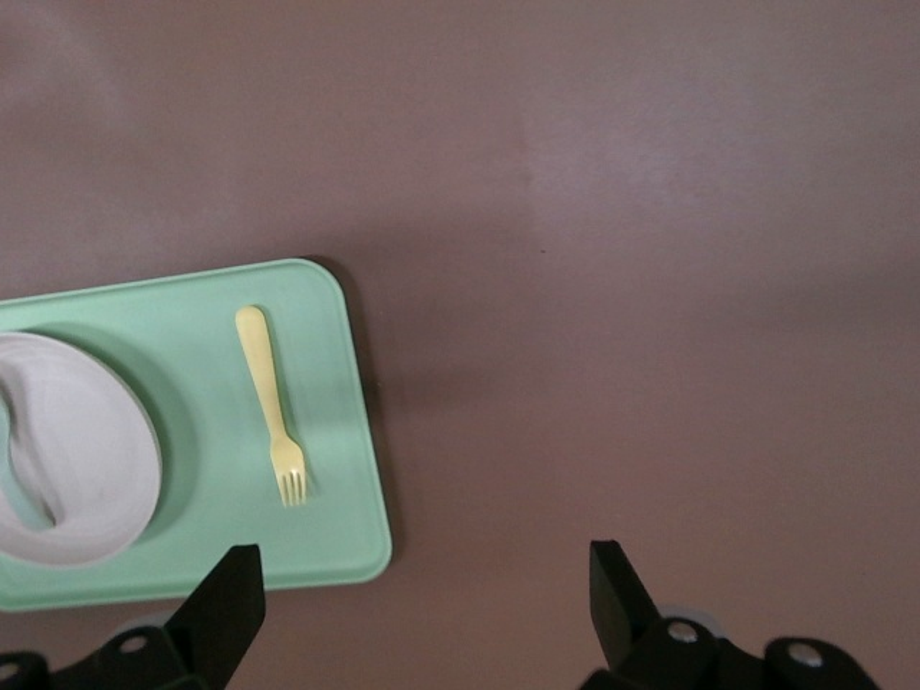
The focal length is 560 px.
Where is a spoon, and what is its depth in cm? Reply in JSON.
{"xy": [30, 511], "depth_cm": 46.3}
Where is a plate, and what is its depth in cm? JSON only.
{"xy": [84, 453], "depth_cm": 44.8}
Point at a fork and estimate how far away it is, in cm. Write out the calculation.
Position in the image: (289, 466)
Edges: (248, 307), (299, 503)
Size in pixels = sqrt((299 - 248)^2 + (503 - 307)^2) = 203 px
Physical size: about 16.2 cm
Depth = focal length * physical size / size in pixels = 560 * 16.2 / 203 = 44.7 cm
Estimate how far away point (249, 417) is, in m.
0.433
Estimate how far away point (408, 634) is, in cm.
47.9
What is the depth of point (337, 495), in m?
0.444
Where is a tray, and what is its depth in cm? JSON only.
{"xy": [164, 331], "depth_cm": 41.9}
